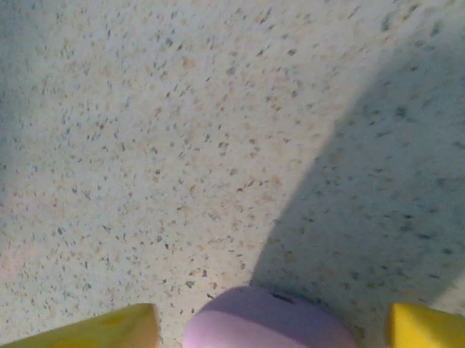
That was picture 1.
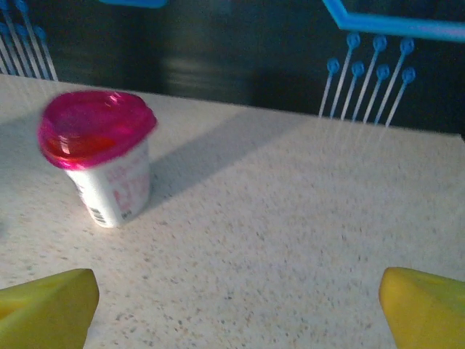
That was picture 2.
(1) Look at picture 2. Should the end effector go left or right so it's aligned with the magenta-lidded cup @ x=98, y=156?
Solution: Left
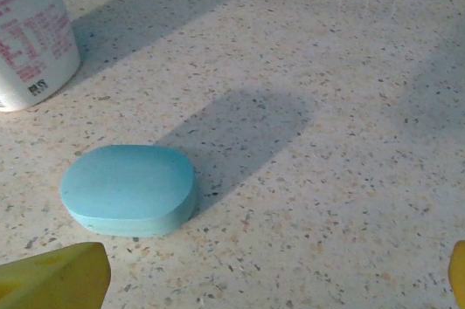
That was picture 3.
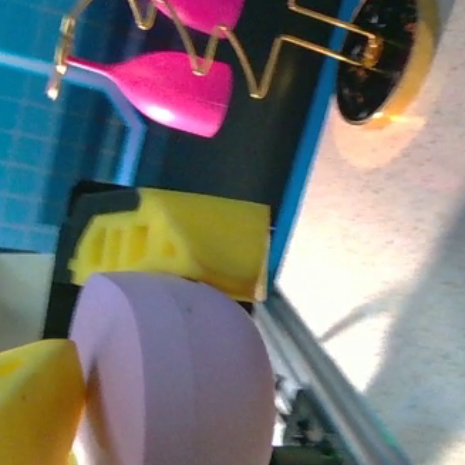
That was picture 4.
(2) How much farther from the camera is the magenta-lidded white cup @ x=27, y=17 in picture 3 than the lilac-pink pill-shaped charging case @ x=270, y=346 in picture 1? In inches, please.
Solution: 3 inches
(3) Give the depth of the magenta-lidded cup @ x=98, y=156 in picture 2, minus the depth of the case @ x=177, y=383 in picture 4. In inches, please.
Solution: 5 inches
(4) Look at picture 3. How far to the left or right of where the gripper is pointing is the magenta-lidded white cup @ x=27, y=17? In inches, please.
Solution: Left: 5 inches
